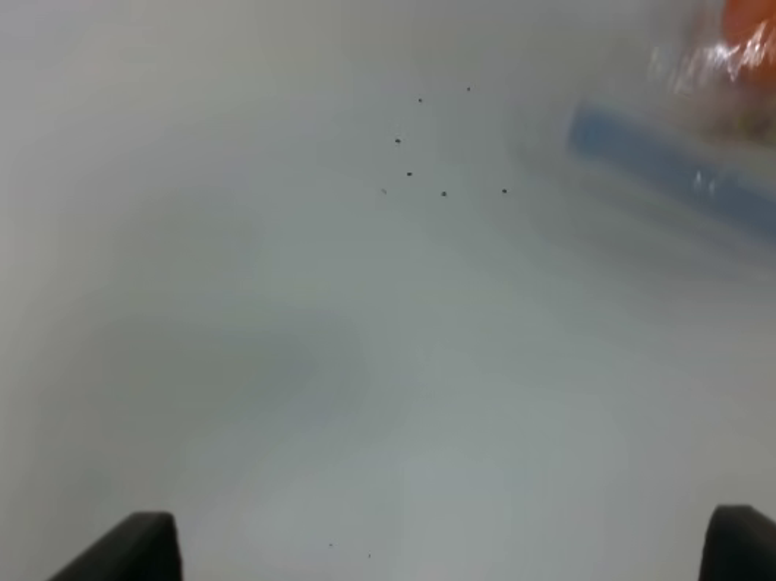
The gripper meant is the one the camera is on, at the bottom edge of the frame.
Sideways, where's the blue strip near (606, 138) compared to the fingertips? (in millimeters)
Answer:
Right: 83 millimeters
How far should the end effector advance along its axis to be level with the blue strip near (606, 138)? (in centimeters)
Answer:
About 30.4 centimeters
